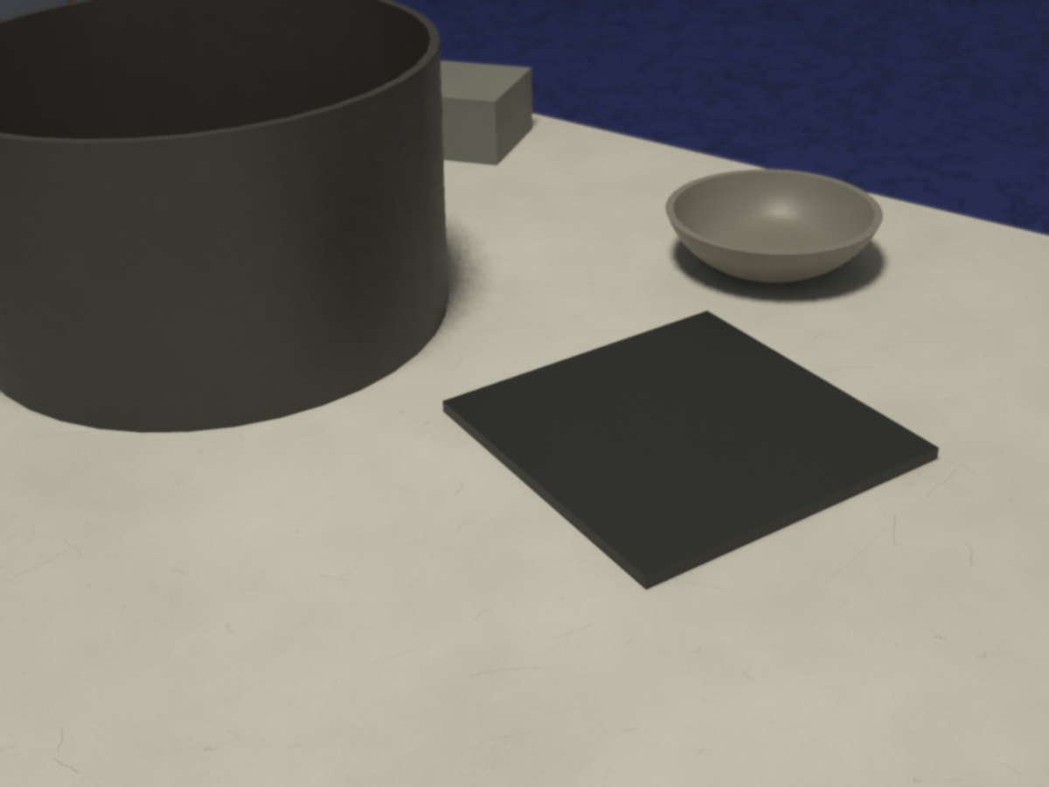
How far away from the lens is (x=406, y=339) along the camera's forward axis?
0.44m

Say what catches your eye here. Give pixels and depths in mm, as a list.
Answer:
- bowl (773, 222): 525 mm

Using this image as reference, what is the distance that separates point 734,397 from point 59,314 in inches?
8.08

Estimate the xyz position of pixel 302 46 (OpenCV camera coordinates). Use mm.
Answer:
(-85, -133, 512)

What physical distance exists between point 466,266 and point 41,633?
0.23 meters

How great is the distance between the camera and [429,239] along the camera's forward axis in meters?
0.44

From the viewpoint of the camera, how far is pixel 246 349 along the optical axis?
40.3 cm

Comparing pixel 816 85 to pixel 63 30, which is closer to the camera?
pixel 63 30

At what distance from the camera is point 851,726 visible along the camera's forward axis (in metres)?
0.30

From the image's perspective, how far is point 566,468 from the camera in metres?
0.38

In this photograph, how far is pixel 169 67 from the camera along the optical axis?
1.695 ft

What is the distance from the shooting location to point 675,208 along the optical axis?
1.649ft

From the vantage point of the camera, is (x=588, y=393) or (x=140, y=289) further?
(x=588, y=393)

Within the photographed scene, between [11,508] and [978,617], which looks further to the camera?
[11,508]

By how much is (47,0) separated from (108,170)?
3.56m

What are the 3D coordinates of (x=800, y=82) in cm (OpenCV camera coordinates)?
(69.0, -77.8, 334.9)

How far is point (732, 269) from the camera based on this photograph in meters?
0.48

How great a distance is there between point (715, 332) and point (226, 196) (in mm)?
169
